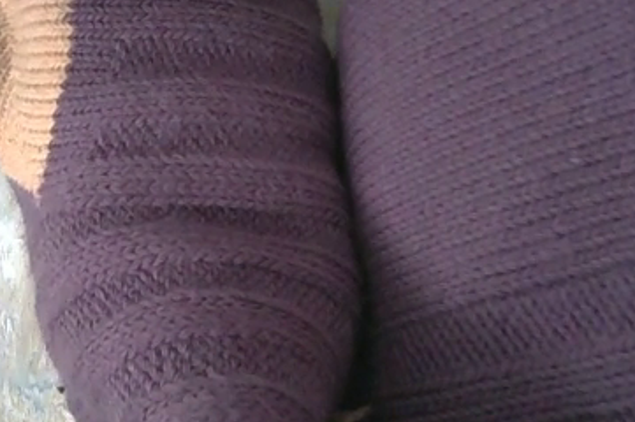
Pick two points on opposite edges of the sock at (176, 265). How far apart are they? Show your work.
Physical size ~ 4.3 cm
Opposite edges: (35, 295), (350, 230)
Apparent size = sqrt((350 - 35)**2 + (295 - 230)**2) = 322 px
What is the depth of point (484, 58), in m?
0.088
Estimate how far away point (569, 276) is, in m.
0.076
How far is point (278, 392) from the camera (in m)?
0.074
